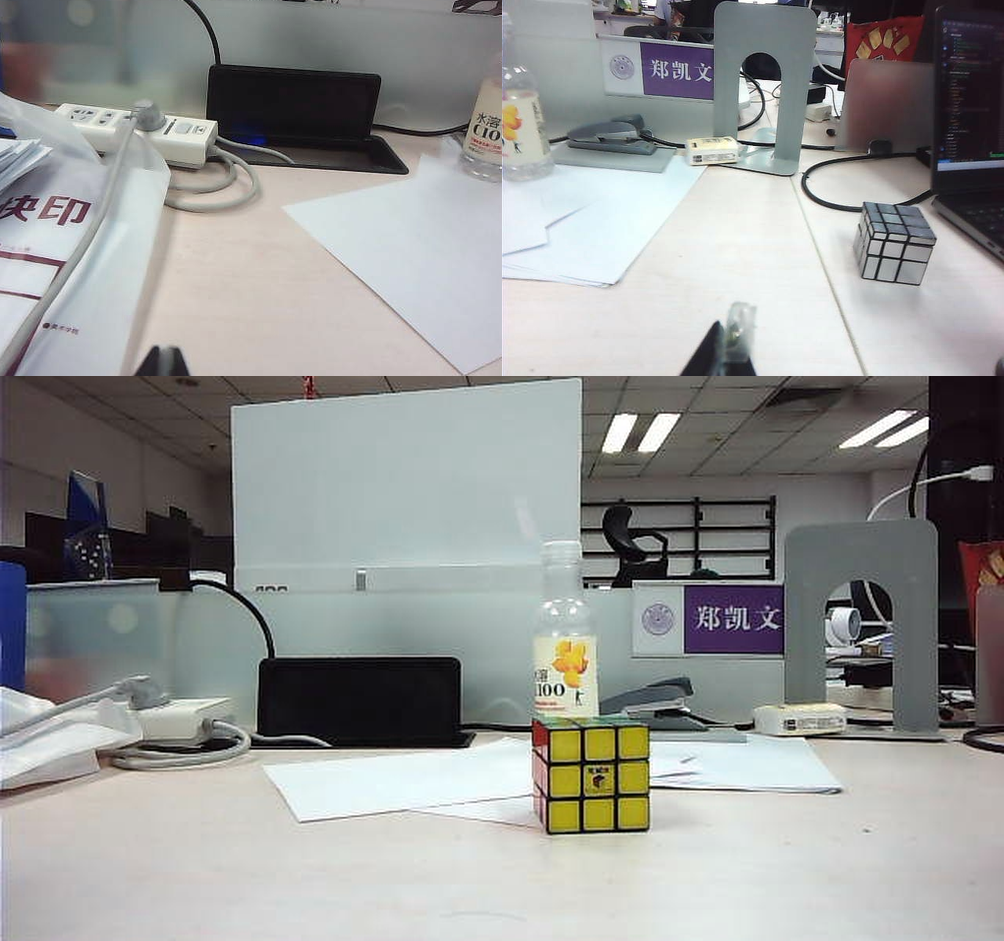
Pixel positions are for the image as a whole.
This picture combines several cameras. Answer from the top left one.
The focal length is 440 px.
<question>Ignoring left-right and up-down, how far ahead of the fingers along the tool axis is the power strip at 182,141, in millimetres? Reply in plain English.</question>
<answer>Looking down the gripper's axis, the fingertips are behind the power strip at 182,141 by 364 mm.</answer>
